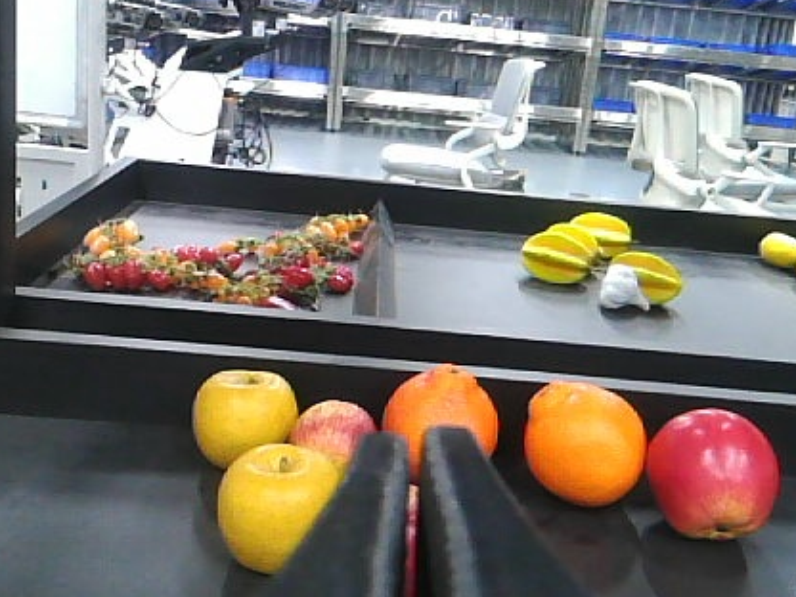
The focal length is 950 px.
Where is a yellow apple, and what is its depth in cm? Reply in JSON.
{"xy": [247, 410], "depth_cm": 70.0}
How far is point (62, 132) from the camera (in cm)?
142.3
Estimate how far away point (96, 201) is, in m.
1.300
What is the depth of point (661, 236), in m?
1.550
